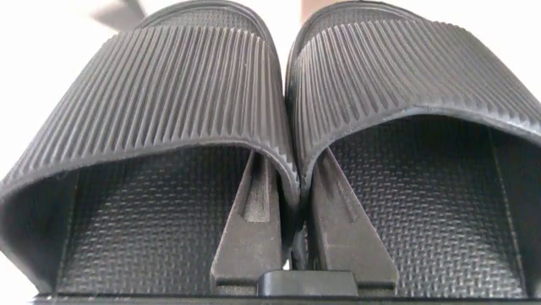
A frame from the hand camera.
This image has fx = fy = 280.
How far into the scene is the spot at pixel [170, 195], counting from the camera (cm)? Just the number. 11
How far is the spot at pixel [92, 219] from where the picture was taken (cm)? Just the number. 10
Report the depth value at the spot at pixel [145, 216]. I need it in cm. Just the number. 11
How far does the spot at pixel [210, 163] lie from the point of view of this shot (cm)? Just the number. 12
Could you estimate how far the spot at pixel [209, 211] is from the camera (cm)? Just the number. 11
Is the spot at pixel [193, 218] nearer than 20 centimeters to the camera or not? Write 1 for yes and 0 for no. 1
